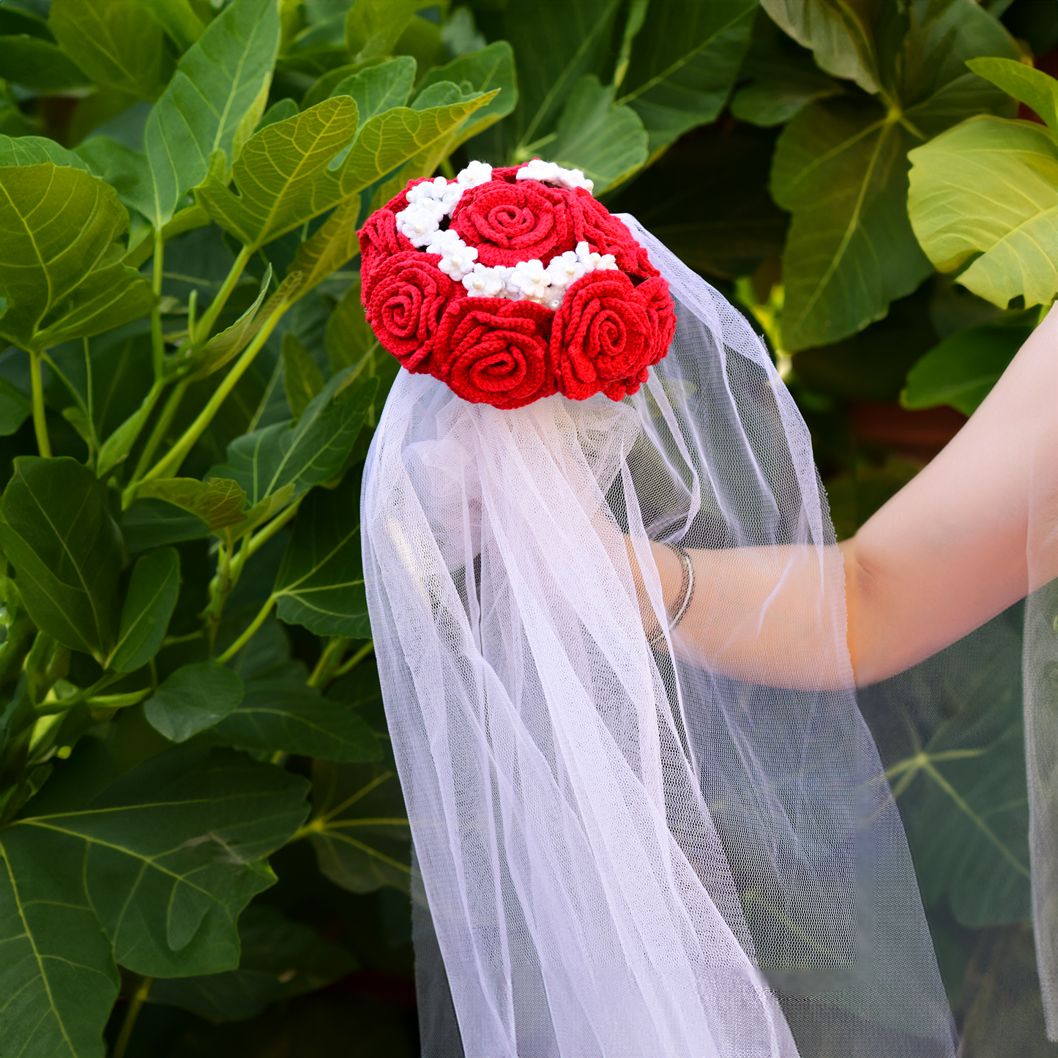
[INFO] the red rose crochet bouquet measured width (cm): 19
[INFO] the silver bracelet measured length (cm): 6
